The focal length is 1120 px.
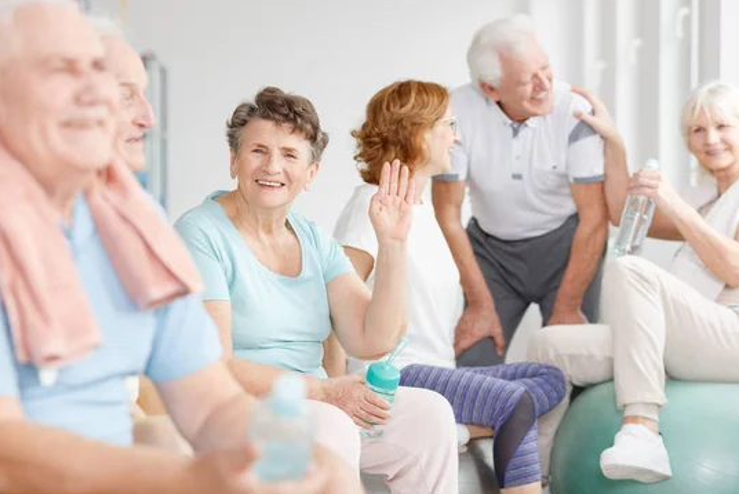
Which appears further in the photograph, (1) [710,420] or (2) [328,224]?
(2) [328,224]

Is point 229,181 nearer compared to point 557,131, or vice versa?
point 557,131

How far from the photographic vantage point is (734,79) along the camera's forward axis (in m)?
3.70

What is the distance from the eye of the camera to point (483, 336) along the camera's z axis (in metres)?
3.34

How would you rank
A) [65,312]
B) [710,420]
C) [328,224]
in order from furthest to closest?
[328,224]
[710,420]
[65,312]

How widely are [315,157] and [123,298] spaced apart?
1143 millimetres

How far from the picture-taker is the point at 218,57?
5.64m

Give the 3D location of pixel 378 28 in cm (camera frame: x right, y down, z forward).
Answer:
(5, -112, 571)

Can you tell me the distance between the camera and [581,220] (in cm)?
343

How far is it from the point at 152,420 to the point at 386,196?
0.73 meters

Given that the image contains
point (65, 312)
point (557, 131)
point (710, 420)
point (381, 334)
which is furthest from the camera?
point (557, 131)

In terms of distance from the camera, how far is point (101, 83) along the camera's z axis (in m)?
1.21

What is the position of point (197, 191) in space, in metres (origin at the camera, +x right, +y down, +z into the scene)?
(-0.87, -0.28, 5.66)

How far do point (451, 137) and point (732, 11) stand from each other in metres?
1.45

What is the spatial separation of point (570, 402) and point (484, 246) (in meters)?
0.71

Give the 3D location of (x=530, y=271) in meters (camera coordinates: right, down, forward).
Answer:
(0.51, 0.08, 3.51)

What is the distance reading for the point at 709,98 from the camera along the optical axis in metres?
3.06

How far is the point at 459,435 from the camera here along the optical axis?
2521mm

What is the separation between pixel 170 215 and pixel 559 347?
316 cm

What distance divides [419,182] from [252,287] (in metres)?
0.74

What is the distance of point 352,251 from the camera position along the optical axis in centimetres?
257

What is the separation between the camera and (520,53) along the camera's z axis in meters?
3.32

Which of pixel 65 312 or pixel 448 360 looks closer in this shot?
pixel 65 312
